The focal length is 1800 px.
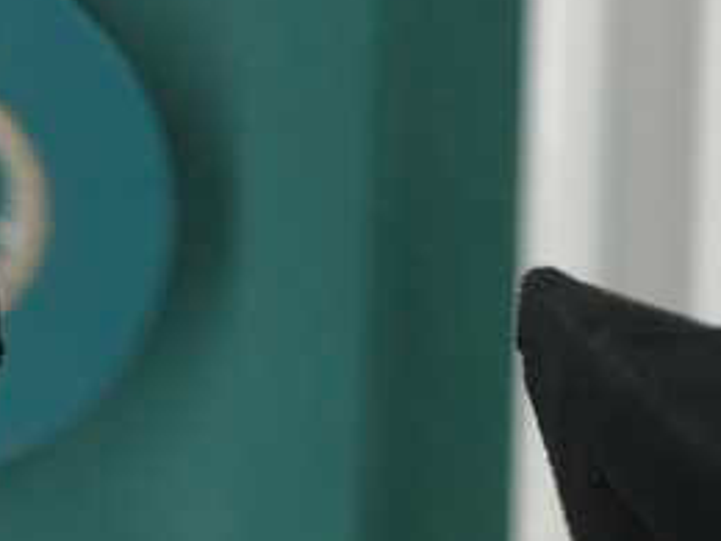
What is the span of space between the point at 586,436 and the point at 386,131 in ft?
0.452

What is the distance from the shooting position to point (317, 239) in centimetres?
26.9

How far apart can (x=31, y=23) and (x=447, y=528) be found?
99 millimetres

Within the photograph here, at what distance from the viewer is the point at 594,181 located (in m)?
0.276

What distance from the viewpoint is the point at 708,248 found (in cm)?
28.5

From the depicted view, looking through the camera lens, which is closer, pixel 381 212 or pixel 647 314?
pixel 647 314

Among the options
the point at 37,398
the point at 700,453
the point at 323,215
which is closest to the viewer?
the point at 700,453

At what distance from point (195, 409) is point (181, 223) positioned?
27 millimetres

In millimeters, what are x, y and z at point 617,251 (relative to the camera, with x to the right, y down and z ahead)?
(40, -3, 280)

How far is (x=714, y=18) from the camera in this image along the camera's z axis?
28.4cm

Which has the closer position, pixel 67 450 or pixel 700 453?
pixel 700 453

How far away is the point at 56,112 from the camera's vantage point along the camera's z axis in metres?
0.242

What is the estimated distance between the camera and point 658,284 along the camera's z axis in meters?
0.283

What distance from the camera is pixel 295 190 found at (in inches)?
10.54

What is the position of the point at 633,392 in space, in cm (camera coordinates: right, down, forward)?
(1.9, 0.8, 12.4)

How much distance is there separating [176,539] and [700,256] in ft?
0.304

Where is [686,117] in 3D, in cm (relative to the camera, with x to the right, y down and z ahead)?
(5.1, -2.4, 28.3)

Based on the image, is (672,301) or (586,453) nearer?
(586,453)

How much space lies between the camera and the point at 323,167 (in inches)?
10.58

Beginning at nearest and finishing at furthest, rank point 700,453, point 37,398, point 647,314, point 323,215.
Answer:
point 700,453, point 647,314, point 37,398, point 323,215

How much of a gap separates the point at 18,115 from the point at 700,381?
14.3 cm

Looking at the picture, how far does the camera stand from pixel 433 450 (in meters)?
0.275

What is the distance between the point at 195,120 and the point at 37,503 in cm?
6.0
